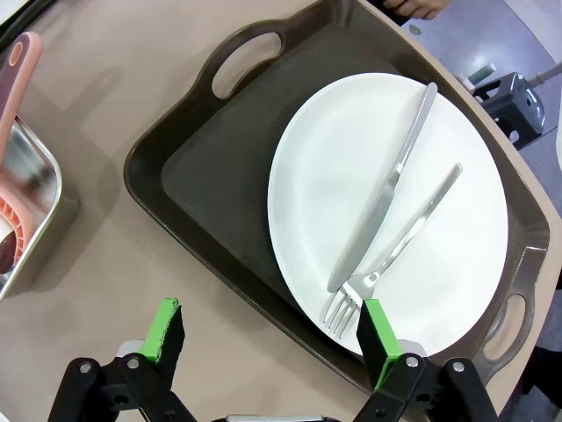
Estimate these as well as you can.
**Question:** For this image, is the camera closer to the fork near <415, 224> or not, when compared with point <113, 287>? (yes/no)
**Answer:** no

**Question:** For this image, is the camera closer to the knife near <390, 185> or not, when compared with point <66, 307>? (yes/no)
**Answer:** no

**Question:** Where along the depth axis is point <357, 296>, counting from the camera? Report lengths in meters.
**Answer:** roughly 0.248 meters

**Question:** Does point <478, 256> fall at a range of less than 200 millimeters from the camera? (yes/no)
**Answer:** no

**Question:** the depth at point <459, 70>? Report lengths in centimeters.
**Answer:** roughly 136.0 centimeters

